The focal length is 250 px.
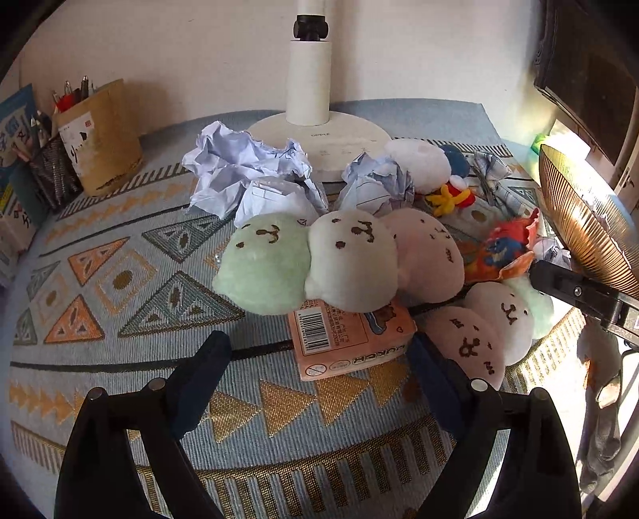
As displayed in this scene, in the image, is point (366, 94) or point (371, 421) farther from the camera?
point (366, 94)

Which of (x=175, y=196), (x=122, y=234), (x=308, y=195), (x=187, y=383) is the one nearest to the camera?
(x=187, y=383)

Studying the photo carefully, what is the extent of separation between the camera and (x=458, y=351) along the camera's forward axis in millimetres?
89

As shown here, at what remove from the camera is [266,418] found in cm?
9.5

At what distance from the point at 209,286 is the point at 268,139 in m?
0.16

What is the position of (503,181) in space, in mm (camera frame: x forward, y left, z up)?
(239, -245, 112)

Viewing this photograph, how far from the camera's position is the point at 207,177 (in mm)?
144

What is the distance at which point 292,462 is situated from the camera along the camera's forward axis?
0.08 metres

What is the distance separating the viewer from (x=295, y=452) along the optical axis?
0.283ft

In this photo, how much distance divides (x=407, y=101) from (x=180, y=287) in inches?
14.94

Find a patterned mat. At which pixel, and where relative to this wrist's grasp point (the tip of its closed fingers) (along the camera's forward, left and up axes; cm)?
(132, 280), offset (0.3, 12.6, 2.6)

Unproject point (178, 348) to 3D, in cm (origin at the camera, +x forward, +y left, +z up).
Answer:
(11.1, 7.4, -4.4)

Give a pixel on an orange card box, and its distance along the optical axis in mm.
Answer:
(348, 339), 100 mm

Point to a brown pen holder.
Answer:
(100, 136)

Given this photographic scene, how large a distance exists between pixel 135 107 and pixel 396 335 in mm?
377

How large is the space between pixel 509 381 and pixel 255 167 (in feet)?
0.71

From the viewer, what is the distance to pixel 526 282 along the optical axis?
0.363 feet

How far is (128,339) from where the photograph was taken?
0.360 feet

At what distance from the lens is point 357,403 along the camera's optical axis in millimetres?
101

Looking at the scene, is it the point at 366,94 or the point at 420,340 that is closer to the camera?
the point at 420,340
